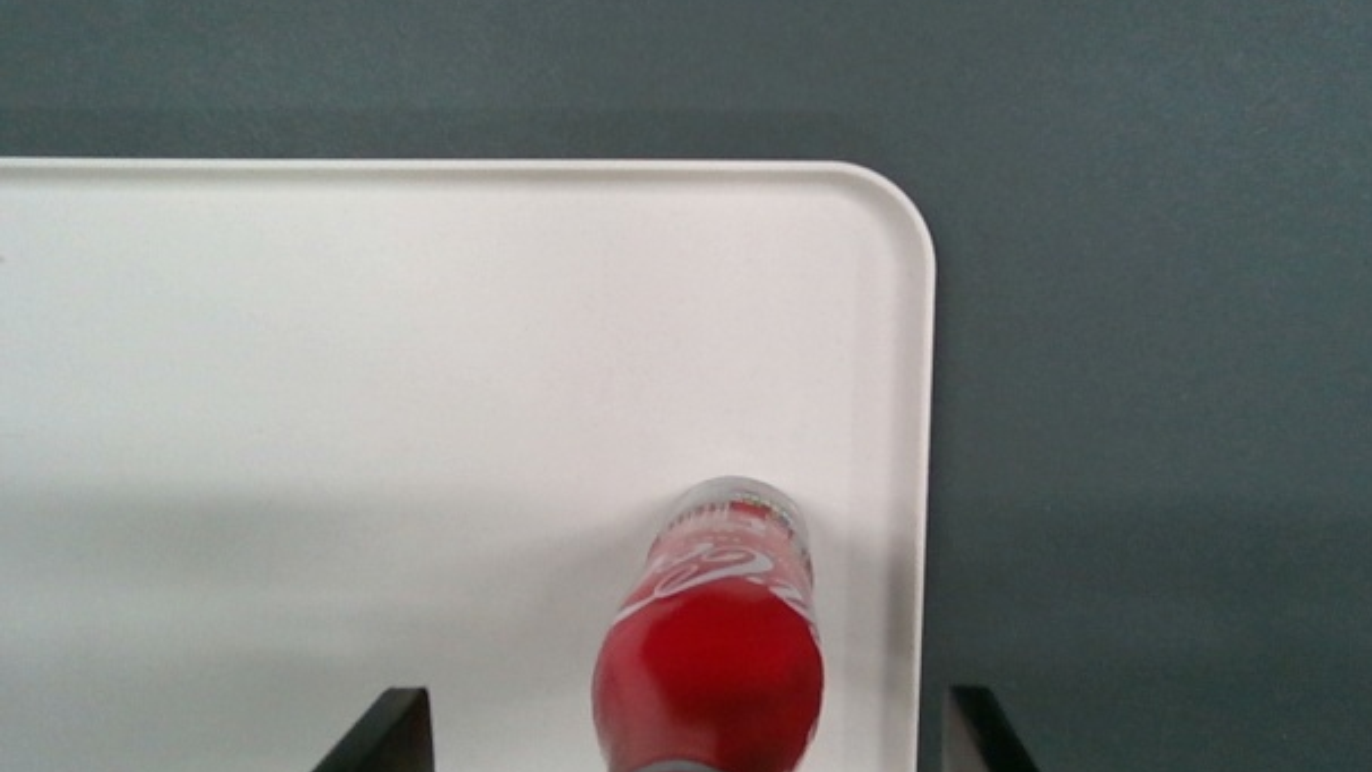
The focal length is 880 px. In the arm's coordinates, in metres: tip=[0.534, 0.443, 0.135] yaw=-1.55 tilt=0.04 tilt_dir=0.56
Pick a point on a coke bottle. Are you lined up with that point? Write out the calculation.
Coke bottle: pixel (707, 734)
Where the gripper would land: (690, 657)
Gap right in the image ≈ 0.004 m
Gap up in the image ≈ -0.010 m
Image right, in the arm's axes = (cos(yaw), sin(yaw)) = (cos(-1.55), sin(-1.55)) = (0.021, -1.000)
Image up, in the arm's axes = (-sin(yaw), cos(yaw)) = (1.000, 0.021)
Move = gap right × image right + gap up × image up = 0.004 × (0.021, -1.000) + (-0.010) × (1.000, 0.021) = (-0.010, -0.004) m
Goal = tip + move = (0.534, 0.443) + (-0.010, -0.004) = (0.524, 0.439) m
Length of the move = √((-0.010)² + (-0.004)²) = 0.011 m
Lined up (within 0.02 m)? 0.011 < 0.02, so yes
